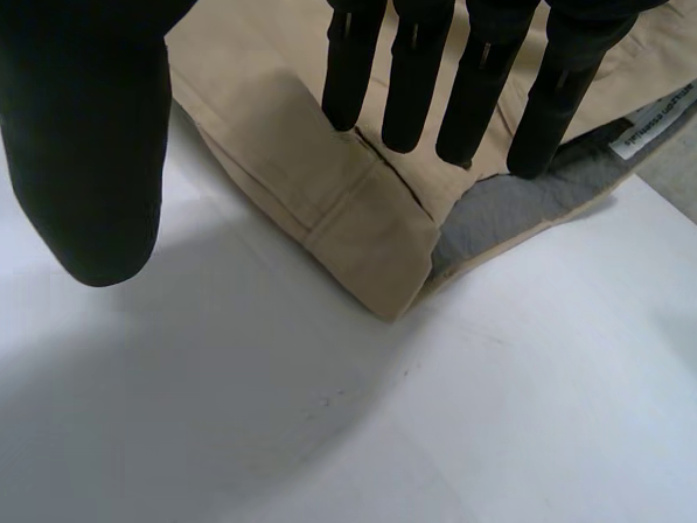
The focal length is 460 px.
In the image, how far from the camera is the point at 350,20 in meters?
0.124

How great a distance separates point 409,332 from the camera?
0.169 meters

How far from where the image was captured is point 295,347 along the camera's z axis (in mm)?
140

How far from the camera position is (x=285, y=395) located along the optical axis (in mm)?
128

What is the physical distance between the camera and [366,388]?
0.143m

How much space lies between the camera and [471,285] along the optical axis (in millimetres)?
207

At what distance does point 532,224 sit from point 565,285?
0.136 feet

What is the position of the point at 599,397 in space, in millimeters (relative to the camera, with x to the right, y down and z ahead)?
(108, 59, 198)

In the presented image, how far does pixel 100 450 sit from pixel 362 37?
0.404 ft

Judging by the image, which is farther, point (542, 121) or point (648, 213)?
point (648, 213)

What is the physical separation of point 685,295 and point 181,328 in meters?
0.362

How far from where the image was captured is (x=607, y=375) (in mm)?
213

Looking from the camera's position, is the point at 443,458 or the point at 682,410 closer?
the point at 443,458

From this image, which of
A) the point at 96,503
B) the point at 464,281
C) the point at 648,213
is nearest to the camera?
the point at 96,503

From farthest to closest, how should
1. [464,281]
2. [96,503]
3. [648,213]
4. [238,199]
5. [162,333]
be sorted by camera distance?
[648,213] > [464,281] > [238,199] > [162,333] > [96,503]

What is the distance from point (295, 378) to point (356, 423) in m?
0.022

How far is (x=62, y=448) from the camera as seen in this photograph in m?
0.097

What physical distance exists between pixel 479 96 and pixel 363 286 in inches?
2.89

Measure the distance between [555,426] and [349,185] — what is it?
11.8cm

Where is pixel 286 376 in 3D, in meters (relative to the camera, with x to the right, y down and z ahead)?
(-0.018, 0.033, 0.132)

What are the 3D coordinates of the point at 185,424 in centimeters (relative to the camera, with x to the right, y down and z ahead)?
(-3.9, 3.9, 11.0)

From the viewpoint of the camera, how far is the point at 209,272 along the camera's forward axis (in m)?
0.143
